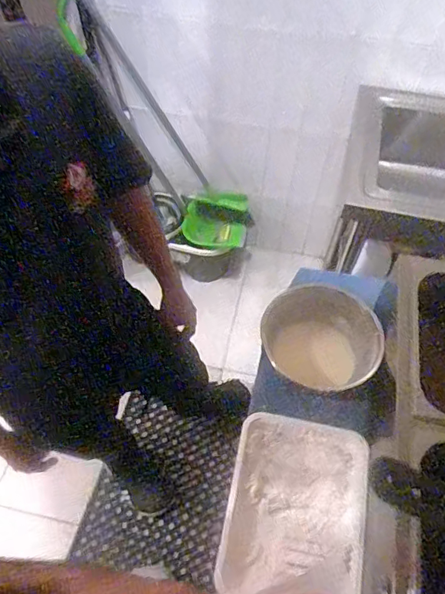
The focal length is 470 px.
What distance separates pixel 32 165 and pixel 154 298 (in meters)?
0.446

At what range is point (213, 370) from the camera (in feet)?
5.665

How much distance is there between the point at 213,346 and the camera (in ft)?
6.719

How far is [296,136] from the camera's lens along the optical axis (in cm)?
166.9

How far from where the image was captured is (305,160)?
68.28 inches

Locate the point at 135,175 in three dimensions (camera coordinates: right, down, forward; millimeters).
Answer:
(-131, -183, 704)

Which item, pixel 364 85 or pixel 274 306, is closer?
pixel 274 306

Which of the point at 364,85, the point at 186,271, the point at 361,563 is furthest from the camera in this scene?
the point at 186,271

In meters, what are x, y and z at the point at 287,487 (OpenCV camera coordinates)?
(0.100, 0.294, 0.720)

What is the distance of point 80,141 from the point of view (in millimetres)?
604

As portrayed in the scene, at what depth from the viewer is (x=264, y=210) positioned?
1.915m

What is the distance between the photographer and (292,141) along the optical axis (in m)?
1.678

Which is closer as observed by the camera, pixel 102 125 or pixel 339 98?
pixel 102 125

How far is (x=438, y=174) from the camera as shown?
1522 millimetres

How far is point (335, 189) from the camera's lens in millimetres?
1810

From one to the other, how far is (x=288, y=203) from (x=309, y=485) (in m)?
1.346

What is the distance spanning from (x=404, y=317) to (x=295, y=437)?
0.869ft

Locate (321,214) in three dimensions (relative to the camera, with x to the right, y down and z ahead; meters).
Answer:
(0.401, -0.334, 1.897)

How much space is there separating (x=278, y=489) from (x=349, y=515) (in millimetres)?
108

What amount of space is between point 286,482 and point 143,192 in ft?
1.662

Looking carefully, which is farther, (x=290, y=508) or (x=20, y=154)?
(x=290, y=508)

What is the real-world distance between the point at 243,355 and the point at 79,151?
1527 millimetres

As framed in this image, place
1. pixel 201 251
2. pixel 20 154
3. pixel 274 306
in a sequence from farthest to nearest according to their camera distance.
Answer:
pixel 201 251
pixel 274 306
pixel 20 154
